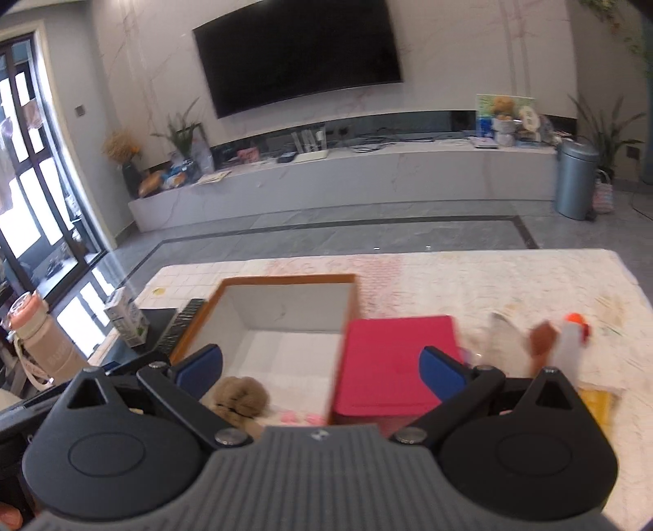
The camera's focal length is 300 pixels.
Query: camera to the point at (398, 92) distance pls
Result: 152.0cm.
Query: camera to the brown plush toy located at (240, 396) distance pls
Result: 32.1cm.
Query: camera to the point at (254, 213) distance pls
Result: 198.0cm.
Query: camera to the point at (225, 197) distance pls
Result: 194.7cm.
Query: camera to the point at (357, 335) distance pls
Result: 32.0cm.
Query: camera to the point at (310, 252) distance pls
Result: 148.1cm.
